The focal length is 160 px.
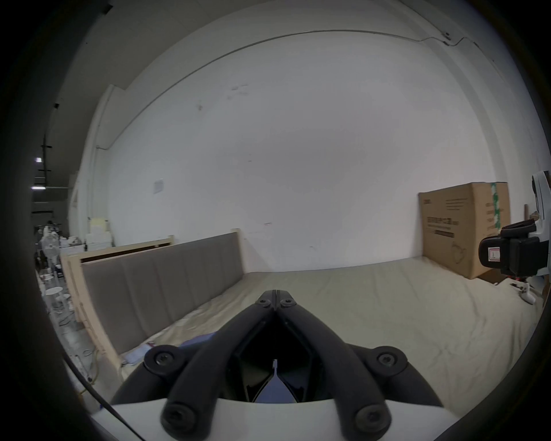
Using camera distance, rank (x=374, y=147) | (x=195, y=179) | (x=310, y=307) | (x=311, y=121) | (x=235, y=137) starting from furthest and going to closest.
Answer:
(x=195, y=179) > (x=235, y=137) > (x=311, y=121) > (x=374, y=147) > (x=310, y=307)

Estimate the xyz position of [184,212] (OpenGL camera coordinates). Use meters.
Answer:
(-0.946, 0.086, -1.524)

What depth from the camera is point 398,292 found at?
22.99 inches

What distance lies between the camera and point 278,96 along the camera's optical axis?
3.971 ft

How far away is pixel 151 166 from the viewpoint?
168.0 centimetres

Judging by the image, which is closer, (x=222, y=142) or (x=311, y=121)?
(x=311, y=121)

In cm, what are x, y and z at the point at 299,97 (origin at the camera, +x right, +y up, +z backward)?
(20.9, 109.3, -116.2)

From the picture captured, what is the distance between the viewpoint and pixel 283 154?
123.1 centimetres

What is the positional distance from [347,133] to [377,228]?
76.9cm

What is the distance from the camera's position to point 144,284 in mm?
482

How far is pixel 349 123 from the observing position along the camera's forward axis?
1.070 metres

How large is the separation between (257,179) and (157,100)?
7.959ft

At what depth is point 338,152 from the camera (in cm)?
111.6

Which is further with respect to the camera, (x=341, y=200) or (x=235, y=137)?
(x=235, y=137)

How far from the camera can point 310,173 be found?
1185 mm

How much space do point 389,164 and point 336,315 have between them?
1.124 metres

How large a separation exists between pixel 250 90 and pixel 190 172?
104.5cm

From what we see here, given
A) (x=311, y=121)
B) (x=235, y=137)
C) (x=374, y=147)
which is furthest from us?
(x=235, y=137)

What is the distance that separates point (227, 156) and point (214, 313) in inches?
49.24

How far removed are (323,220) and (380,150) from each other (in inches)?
28.55

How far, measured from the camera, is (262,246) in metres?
1.314

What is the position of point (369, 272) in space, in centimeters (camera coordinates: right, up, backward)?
(61.4, -33.3, -91.8)

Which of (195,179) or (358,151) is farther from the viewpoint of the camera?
(195,179)
